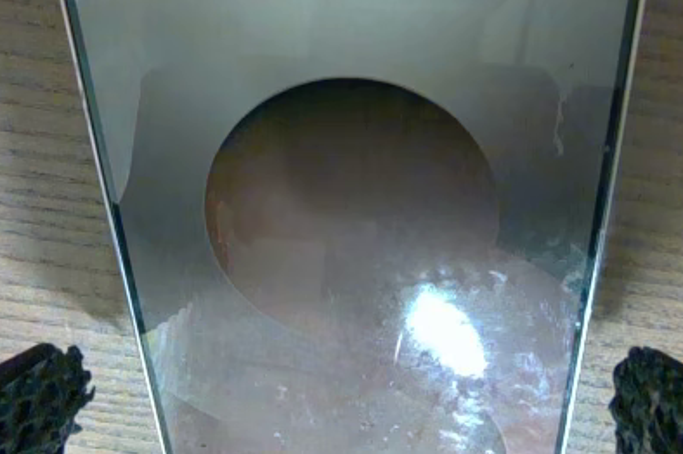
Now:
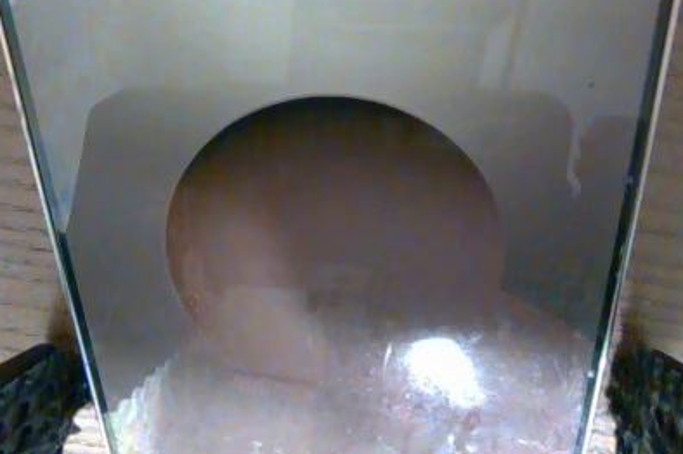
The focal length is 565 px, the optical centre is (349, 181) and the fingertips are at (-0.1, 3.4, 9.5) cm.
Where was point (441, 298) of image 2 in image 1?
[444, 255]
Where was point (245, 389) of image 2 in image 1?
[270, 335]
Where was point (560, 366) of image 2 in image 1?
[550, 316]
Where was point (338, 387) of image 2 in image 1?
[354, 335]
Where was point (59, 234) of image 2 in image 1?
[114, 205]
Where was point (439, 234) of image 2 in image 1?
[443, 200]
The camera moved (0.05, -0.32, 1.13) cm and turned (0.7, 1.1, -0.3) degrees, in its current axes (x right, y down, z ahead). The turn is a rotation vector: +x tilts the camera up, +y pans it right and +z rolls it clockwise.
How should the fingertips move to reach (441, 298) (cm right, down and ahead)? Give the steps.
Same point in image 1: (444, 255)
Lens distortion: small
Without the rotation = (444, 255) rotated by (-0.7, -1.1, 0.3) degrees = (433, 262)
Shift in y = 262 - 298 = -36 px
Pixels from centre = 262 - 181 = 81 px
Depth = (focal length * move down - pixels from centre * move ahead) / shift = (565 * (-0.32) - 81 * 1.13) / (-36) = (-180.8 - 91.53) / (-36) = -272.33 / (-36) = 7.6 cm
Right of the camera = (x - centre x) * depth / focal length = (441 - 349) * 7.6 / 565 = 1.2 cm
Down from the camera = (y - centre y) * depth / focal length = (298 - 181) * 7.6 / 565 = 1.6 cm
From the fingertips = (right, down, depth) - fingertips = (1.2, 1.6, 7.6) - (-0.1, 3.4, 9.5) = (1.3, -1.8, -1.9) cm
Is that point where the fingertips would close? no
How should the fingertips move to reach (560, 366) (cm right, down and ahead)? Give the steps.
Same point in image 1: (550, 316)
Lens distortion: small
Without the rotation = (550, 316) rotated by (-0.7, -1.1, 0.3) degrees = (538, 323)
Shift in y = 323 - 366 = -43 px
Pixels from centre = 323 - 181 = 142 px
Depth = (focal length * move down - pixels from centre * move ahead) / shift = (565 * (-0.32) - 142 * 1.13) / (-43) = (-180.8 - 160.46) / (-43) = -341.26 / (-43) = 7.9 cm
Right of the camera = (x - centre x) * depth / focal length = (560 - 349) * 7.9 / 565 = 3.0 cm
Down from the camera = (y - centre y) * depth / focal length = (366 - 181) * 7.9 / 565 = 2.6 cm
From the fingertips = (right, down, depth) - fingertips = (3.0, 2.6, 7.9) - (-0.1, 3.4, 9.5) = (3.1, -0.8, -1.6) cm
Is that point where the fingertips would close? maybe
